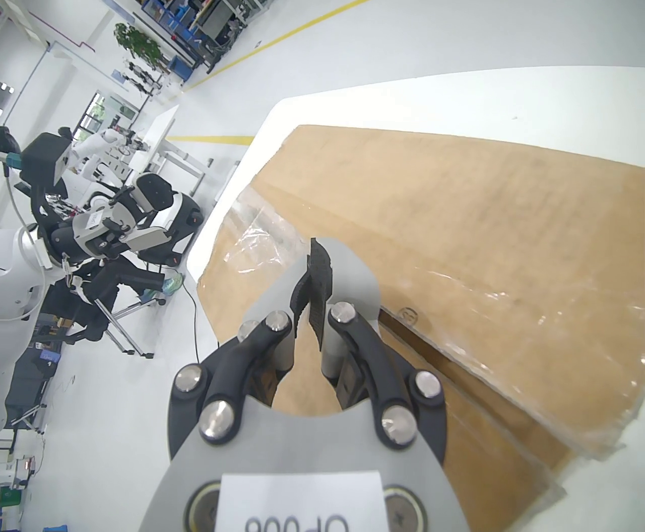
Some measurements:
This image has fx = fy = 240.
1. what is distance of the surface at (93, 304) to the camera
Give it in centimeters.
Maybe 170.0 centimeters.
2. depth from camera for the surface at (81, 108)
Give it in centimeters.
Around 478.9 centimeters.
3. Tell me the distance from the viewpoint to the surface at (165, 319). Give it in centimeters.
Maybe 202.6 centimeters.
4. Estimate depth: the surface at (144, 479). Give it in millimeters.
Roughly 1519 millimeters from the viewpoint.
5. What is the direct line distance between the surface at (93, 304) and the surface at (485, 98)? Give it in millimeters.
~2362 millimeters
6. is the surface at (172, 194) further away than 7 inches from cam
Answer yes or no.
Yes
